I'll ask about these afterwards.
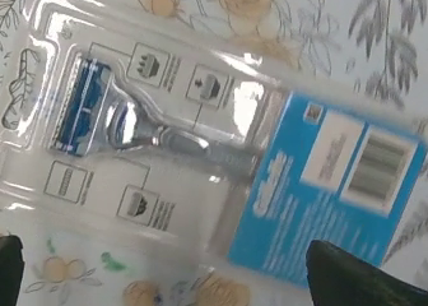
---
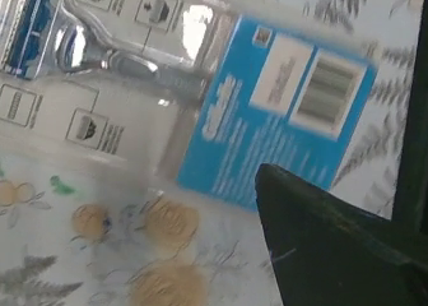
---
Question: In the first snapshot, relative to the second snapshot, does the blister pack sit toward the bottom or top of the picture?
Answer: bottom

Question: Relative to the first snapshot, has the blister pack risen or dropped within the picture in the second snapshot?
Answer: risen

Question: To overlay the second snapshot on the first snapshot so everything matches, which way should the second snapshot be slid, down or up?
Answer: down

